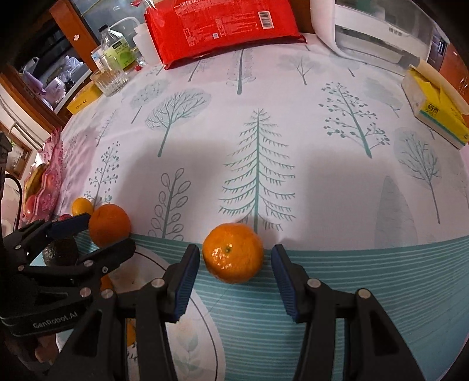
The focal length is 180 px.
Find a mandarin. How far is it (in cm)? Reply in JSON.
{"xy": [232, 252], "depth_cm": 9.9}
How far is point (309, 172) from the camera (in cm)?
14.6
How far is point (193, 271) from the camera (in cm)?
9.9
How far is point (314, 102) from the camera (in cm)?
17.4
